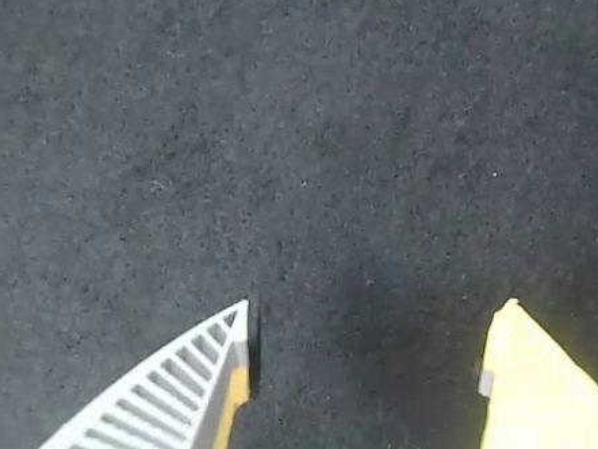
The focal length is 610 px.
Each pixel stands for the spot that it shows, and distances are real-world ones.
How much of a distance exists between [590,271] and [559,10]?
2.55 inches

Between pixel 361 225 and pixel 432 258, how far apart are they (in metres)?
0.019

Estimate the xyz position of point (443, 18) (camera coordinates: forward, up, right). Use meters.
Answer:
(0.155, 0.052, 0.036)

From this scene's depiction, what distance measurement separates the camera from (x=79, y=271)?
159 millimetres

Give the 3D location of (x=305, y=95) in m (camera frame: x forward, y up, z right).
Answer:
(0.156, 0.033, 0.002)

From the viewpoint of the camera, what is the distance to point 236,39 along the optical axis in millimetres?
157

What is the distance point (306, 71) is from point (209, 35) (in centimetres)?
2.7

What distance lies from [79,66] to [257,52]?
0.153ft

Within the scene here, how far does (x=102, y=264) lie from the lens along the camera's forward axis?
0.158 metres

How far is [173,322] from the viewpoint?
0.515 ft

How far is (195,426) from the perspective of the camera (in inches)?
3.66

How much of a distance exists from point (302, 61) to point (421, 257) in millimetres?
58

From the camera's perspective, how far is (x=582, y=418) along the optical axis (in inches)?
3.50

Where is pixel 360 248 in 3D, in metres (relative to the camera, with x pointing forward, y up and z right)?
(0.155, -0.006, 0.016)

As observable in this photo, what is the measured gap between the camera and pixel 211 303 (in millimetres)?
157

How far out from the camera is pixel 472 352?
0.504 ft

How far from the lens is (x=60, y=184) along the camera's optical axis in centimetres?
15.9

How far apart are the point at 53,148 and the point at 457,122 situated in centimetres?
10.4
